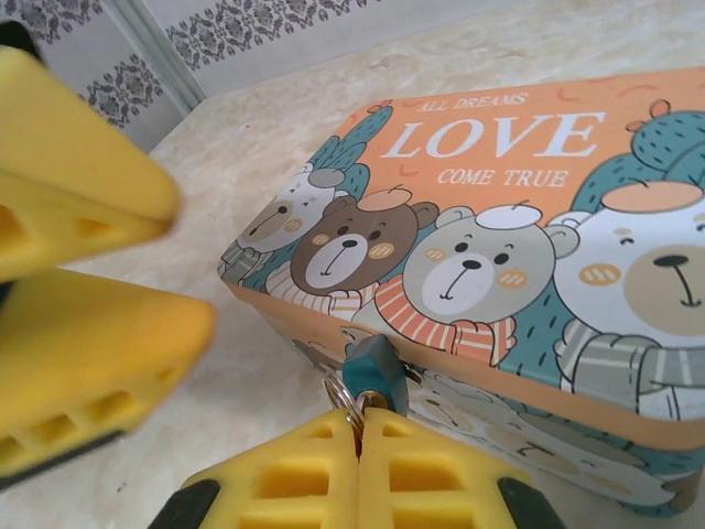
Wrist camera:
The estimated depth of point (144,78) from the camera is 0.701m.
Of point (520,78) and point (179,247), nearest the camera position is point (520,78).
Point (447,396) has a depth from the camera of 0.135m.
Out of point (409,251) and point (20,229), closest to the camera is point (20,229).
